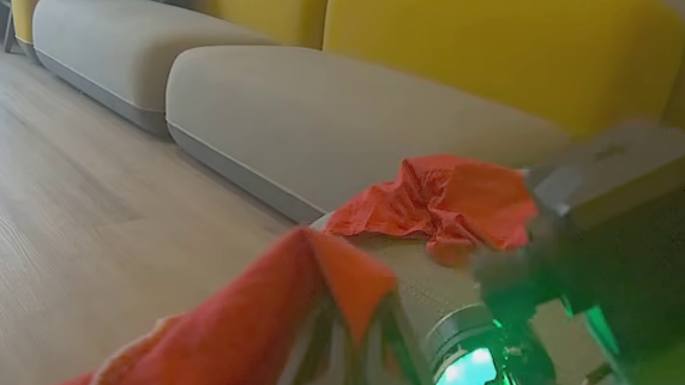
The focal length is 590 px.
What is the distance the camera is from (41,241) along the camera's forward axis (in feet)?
4.25

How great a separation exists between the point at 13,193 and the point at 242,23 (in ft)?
3.98

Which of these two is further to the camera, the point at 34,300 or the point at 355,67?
the point at 355,67

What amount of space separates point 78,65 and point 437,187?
2.01 meters

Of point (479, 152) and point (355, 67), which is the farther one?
point (355, 67)

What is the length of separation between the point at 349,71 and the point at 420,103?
13.01 inches

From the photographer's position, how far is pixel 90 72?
7.265 feet

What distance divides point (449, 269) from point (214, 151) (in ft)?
3.91

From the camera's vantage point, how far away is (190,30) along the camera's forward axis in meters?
2.00

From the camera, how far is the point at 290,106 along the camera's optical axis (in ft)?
4.65

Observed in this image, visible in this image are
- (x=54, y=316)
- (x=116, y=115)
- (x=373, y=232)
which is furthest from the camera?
(x=116, y=115)

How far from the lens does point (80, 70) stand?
228.3cm

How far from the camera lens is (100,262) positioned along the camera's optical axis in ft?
4.08

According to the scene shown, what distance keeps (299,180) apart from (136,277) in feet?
1.40

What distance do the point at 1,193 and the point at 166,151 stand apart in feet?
1.69

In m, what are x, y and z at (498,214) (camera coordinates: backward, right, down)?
(-0.645, 0.172, 0.024)

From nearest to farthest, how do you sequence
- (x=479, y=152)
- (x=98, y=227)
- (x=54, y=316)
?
(x=54, y=316) → (x=479, y=152) → (x=98, y=227)

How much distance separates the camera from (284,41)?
7.369 ft

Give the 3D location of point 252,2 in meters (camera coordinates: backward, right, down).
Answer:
(-2.370, -0.353, -0.739)

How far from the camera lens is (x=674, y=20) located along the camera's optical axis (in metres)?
1.57

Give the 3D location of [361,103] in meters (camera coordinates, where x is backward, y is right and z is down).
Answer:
(-1.350, 0.042, -0.201)

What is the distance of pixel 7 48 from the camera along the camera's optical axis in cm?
298.7

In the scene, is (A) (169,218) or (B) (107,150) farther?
(B) (107,150)
